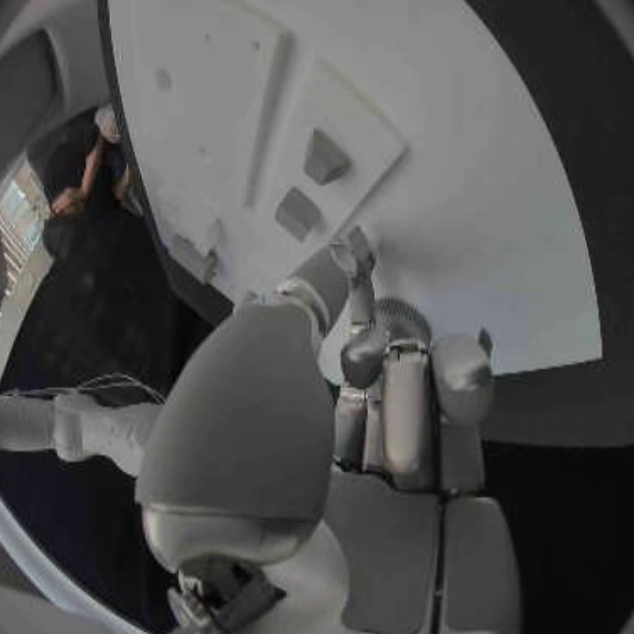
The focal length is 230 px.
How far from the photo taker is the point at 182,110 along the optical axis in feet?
0.403

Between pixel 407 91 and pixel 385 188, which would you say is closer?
pixel 407 91

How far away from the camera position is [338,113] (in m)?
0.090

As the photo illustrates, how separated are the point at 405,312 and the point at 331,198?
0.083 m

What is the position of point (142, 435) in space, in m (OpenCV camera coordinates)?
(-0.276, 0.145, 0.278)

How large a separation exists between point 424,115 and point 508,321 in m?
0.116

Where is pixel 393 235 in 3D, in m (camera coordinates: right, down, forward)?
(0.046, -0.040, 0.131)

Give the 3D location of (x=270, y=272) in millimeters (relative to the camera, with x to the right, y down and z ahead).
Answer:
(-47, -37, 231)

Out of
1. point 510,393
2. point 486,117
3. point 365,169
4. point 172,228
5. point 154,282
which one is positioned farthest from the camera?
point 154,282

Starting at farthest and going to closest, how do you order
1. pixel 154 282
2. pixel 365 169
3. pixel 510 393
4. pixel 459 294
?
1. pixel 154 282
2. pixel 510 393
3. pixel 459 294
4. pixel 365 169

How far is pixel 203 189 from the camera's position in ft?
0.596

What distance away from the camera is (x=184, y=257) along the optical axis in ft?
0.859

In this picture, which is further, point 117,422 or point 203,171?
point 117,422

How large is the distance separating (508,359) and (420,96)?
160mm

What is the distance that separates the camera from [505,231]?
91 mm

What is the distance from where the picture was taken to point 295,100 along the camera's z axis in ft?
0.330

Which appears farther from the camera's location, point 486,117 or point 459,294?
point 459,294

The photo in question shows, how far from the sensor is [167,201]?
8.90 inches

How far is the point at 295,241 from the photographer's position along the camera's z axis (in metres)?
0.172

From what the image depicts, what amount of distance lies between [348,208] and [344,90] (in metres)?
0.052

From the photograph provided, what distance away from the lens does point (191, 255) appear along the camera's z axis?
0.864 ft

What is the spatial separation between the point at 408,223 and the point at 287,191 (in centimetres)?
7.6
